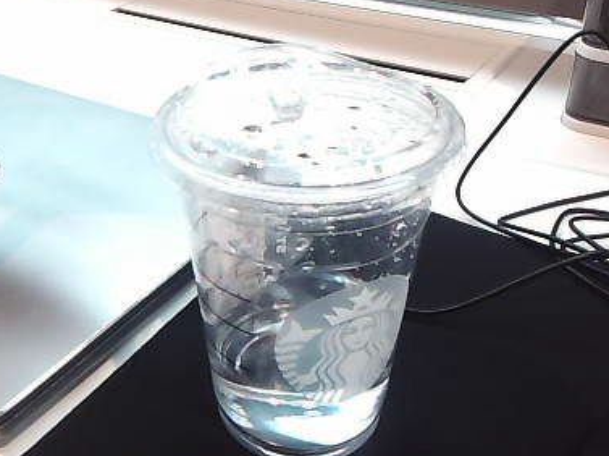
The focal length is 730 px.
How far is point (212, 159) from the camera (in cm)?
20.6
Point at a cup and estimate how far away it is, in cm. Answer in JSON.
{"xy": [306, 154], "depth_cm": 20.7}
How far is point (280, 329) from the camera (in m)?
0.23
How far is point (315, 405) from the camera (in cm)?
24.4
